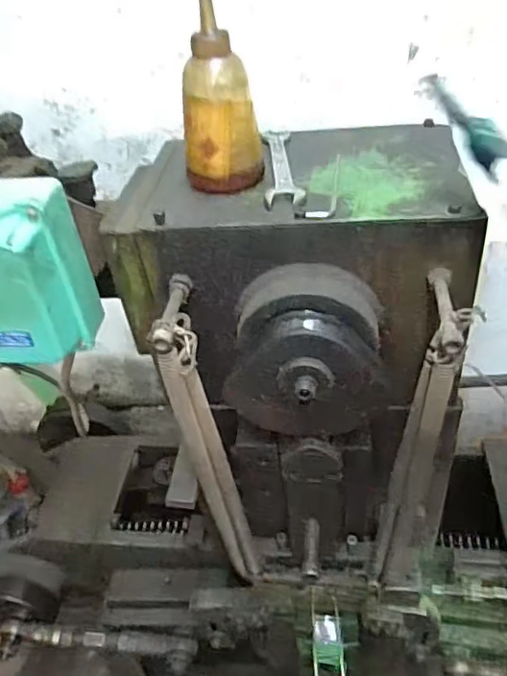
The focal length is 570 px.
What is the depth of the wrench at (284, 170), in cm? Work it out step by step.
Opposite edges: (268, 131), (270, 209)
True size across the view: about 6.9 cm
Size in pixels = sqrt((270 - 268)^2 + (209 - 131)^2) = 78 px
Depth = focal length * true size / size in pixels = 570 * 6.9 / 78 = 50.4 cm
